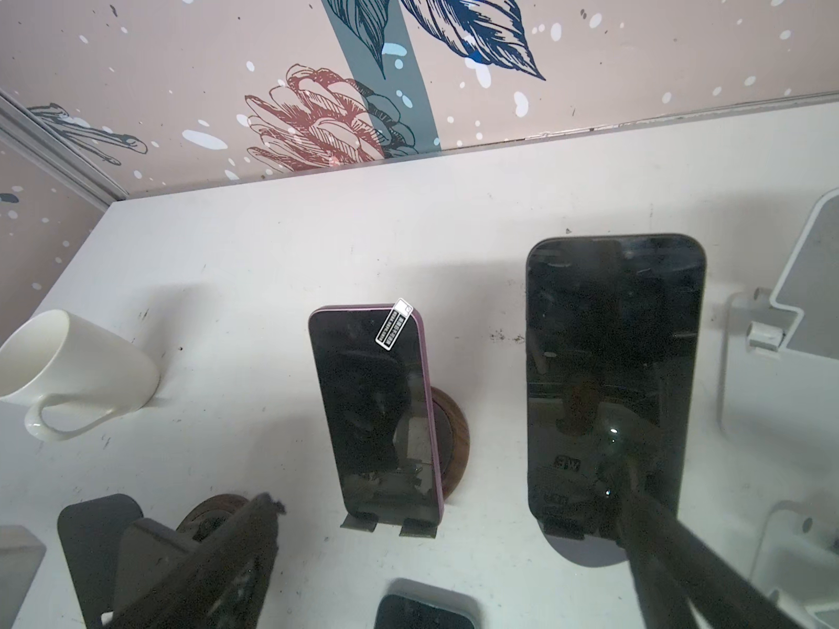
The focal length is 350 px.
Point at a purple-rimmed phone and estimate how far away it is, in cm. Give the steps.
Position in the image: (372, 381)
Edge pixels: (363, 305), (390, 523)
Size in pixels = sqrt((390 - 363)^2 + (523 - 305)^2) = 220 px
Real size ≈ 14.5 cm
Depth = focal length * real size / size in pixels = 350 * 14.5 / 220 = 23.1 cm
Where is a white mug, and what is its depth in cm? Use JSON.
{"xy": [61, 361], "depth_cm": 30.7}
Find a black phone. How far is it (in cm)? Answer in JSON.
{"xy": [613, 291], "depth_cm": 15.3}
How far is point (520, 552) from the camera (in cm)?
24.4
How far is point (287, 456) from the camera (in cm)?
32.0
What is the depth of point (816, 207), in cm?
18.4
